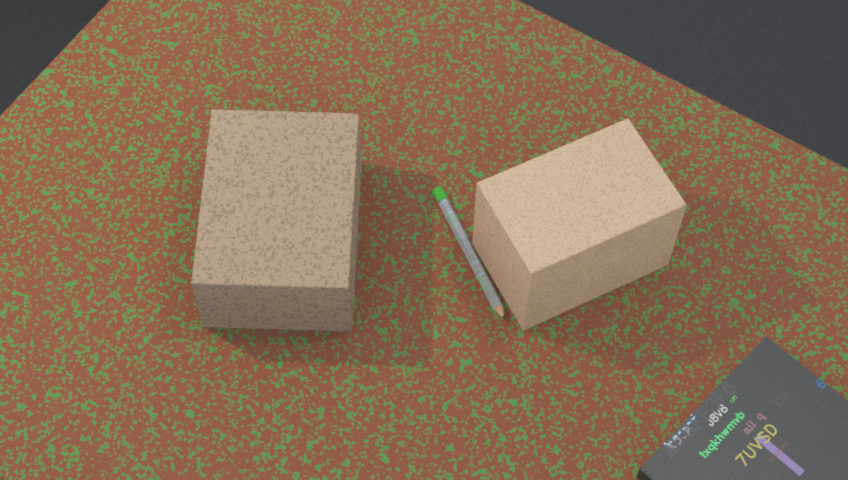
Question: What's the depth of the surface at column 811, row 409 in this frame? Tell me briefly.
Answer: It's roughly 114.6cm from the lens.

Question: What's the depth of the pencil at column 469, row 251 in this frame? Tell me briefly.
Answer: It's roughly 122.3cm from the lens.

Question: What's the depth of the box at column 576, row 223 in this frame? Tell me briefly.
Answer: It's roughly 113.5cm from the lens.

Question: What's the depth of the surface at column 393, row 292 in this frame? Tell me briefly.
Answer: It's roughly 121.4cm from the lens.

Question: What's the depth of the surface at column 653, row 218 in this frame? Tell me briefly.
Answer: It's roughly 113.7cm from the lens.

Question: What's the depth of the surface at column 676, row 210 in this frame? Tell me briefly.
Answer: It's roughly 114.4cm from the lens.

